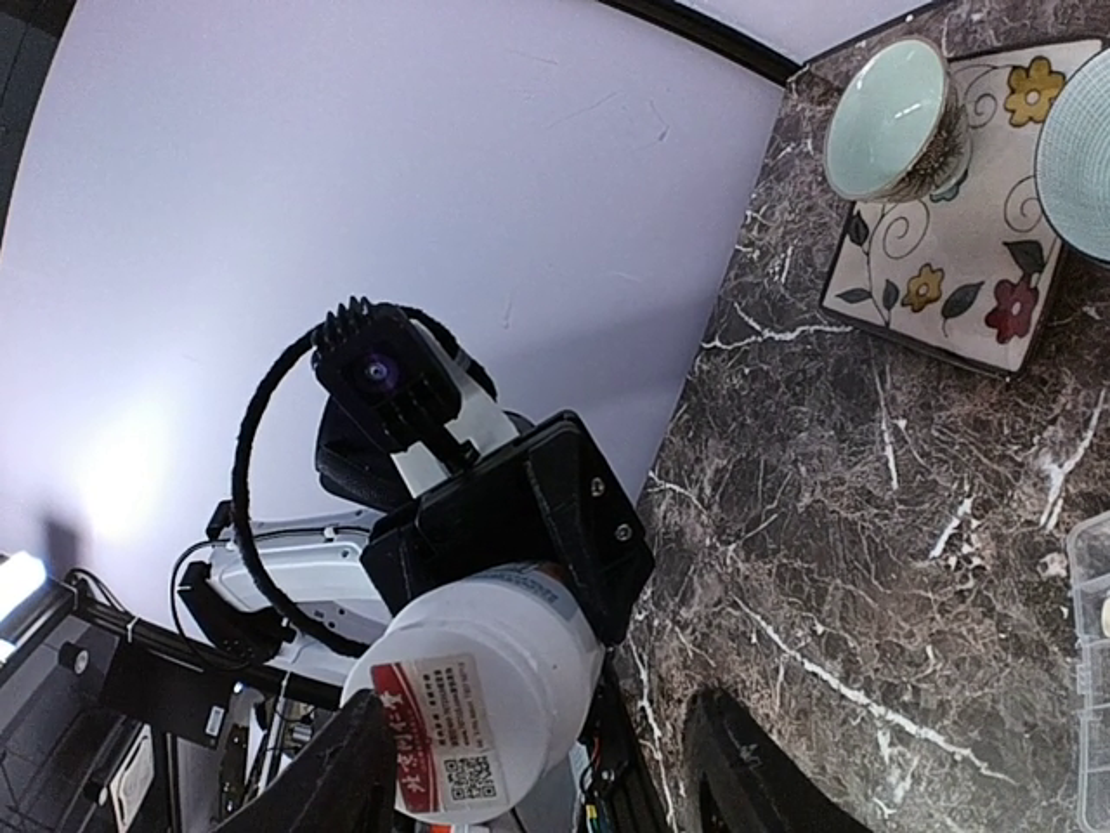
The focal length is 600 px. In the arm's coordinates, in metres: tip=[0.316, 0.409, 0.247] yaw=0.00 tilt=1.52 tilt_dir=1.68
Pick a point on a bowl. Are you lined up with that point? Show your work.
Bowl: pixel (895, 143)
Going straight down, the gripper lands at: (540, 719)
Offset right in the image ≈ 0.159 m
Offset up in the image ≈ 0.316 m
Image right, in the arm's axes = (cos(yaw), sin(yaw)) = (cos(0.00), sin(0.00)) = (1.000, 0.000)
Image up, in the arm's axes = (-sin(yaw), cos(yaw)) = (0.000, 1.000)
Move = offset right * image right + offset up * image up = 0.159 * (1.000, 0.000) + 0.316 * (0.000, 1.000) = (0.159, 0.316) m
Goal = tip + move = (0.316, 0.409) + (0.159, 0.316) = (0.475, 0.725) m
Distance to move = sqrt(0.159^2 + 0.316^2) = 0.354 m
Lined up (within 0.02 m)? 0.354 >= 0.02, so no
